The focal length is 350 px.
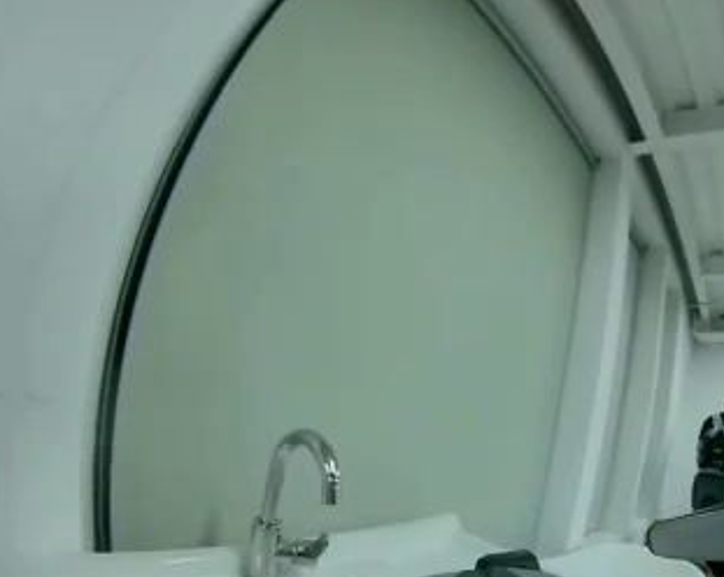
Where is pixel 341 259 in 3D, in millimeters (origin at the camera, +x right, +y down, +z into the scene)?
(-47, -65, 830)

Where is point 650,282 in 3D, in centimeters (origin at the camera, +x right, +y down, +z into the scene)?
(205.8, -17.3, 204.7)

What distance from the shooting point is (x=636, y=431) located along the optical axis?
5.580 ft

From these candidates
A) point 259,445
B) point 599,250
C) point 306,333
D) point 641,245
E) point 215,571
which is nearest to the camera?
point 215,571

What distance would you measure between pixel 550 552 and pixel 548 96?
2.133 metres

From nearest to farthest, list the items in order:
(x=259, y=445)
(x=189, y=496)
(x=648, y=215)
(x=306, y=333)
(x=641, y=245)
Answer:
1. (x=189, y=496)
2. (x=259, y=445)
3. (x=306, y=333)
4. (x=648, y=215)
5. (x=641, y=245)

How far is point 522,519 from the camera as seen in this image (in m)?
1.104

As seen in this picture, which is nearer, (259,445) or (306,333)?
(259,445)

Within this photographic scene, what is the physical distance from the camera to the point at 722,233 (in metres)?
1.960

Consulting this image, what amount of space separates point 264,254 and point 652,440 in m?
3.138

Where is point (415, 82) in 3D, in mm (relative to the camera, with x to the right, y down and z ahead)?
(118, -598, 1009)

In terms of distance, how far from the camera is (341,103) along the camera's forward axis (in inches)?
34.22

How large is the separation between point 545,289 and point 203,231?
1214 millimetres

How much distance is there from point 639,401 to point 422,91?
7.359 ft

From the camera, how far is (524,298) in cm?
123.3

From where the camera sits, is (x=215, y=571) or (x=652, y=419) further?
(x=652, y=419)

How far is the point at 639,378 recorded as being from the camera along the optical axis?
184.1cm

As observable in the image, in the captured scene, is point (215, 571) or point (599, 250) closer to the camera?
point (215, 571)

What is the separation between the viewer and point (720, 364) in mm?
2498

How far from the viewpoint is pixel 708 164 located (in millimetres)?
1566

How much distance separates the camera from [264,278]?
0.731 metres

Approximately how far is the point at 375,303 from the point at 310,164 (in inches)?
13.48

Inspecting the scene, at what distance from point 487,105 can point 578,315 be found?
1.007 m
